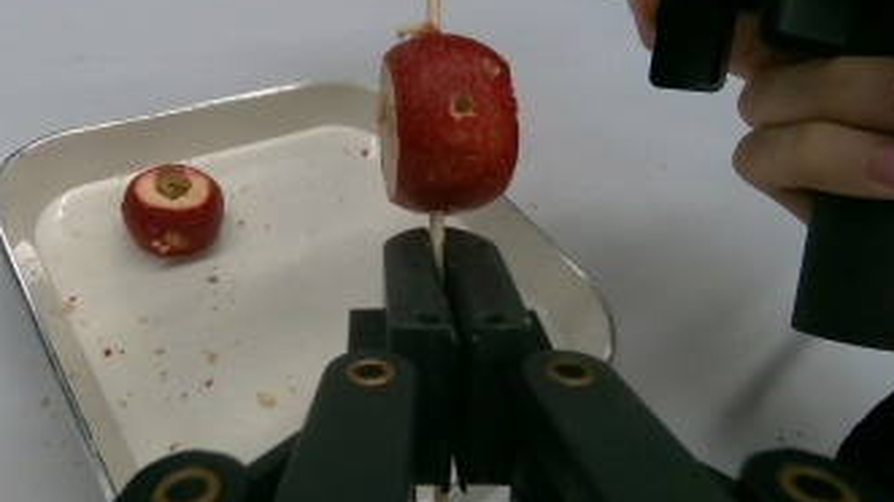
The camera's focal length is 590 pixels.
Pushing the tray at 195,344 leftward: does that bring it nearer the image centre?
No

Which half, bottom or top, does the cored red fruit at 174,198 occupy after the frame is given a three-quarter turn anticlockwise?
Top

If the cored red fruit at 174,198 swapped spots with whatever lies at the centre of the frame, would the cored red fruit at 174,198 head right or left?
Right

